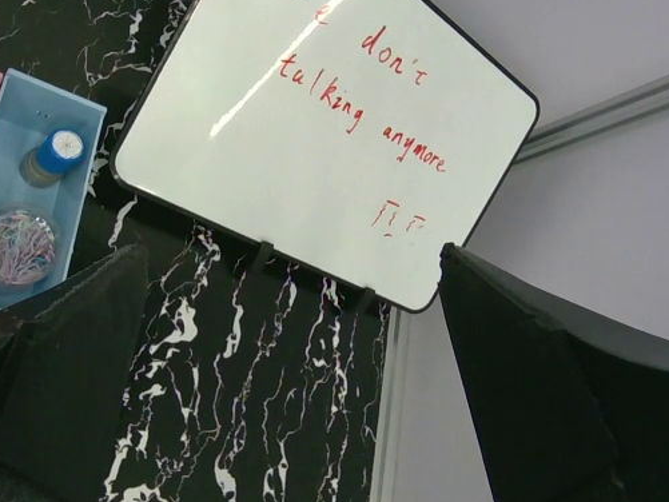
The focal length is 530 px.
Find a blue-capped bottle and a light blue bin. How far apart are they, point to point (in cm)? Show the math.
Blue-capped bottle: pixel (44, 164), depth ~ 40.4 cm
Light blue bin: pixel (32, 106), depth ~ 40.8 cm
Offset in the image plane ~ 4.8 cm
Depth offset = 40.8 - 40.4 = 0.4 cm
Straight-line distance = sqrt(offset in the image plane**2 + depth offset**2) = sqrt(4.8**2 + 0.4**2) = 4.8 cm
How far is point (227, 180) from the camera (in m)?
0.488
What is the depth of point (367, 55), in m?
0.512
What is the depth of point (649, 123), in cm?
57.7
